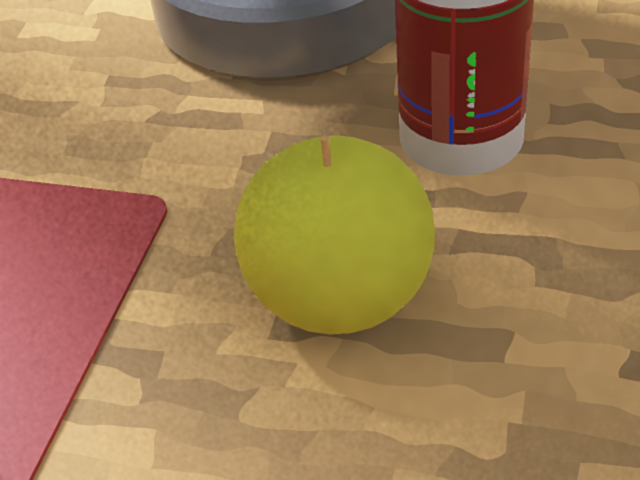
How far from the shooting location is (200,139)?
0.420 meters

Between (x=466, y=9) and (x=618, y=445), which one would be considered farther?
(x=466, y=9)

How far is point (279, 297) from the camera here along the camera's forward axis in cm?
31.3

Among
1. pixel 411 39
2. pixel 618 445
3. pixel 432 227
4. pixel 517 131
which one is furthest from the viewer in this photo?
pixel 517 131

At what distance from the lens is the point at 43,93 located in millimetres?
451

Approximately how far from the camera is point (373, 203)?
30.4 centimetres

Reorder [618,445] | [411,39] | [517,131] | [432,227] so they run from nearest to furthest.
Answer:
1. [618,445]
2. [432,227]
3. [411,39]
4. [517,131]

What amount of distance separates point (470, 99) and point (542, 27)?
0.360ft

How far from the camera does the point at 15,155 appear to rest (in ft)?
1.384

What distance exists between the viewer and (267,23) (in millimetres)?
421

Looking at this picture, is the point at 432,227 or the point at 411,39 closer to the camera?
the point at 432,227

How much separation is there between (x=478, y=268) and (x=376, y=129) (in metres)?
0.086

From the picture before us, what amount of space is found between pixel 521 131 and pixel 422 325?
0.097m

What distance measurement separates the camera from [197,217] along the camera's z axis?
387 millimetres

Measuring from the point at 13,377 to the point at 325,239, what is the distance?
116 mm

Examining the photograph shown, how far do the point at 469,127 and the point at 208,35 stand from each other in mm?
125

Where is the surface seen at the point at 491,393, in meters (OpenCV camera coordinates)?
(0.053, 0.047, 0.319)

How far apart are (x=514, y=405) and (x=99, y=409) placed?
0.129m

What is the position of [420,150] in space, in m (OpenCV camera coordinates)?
(0.038, -0.034, 0.392)

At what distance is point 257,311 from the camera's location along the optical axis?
35.1cm

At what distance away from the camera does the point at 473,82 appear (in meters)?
0.361

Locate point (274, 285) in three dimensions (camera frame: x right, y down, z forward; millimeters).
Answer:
(-14, 14, 311)

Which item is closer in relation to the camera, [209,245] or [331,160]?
[331,160]
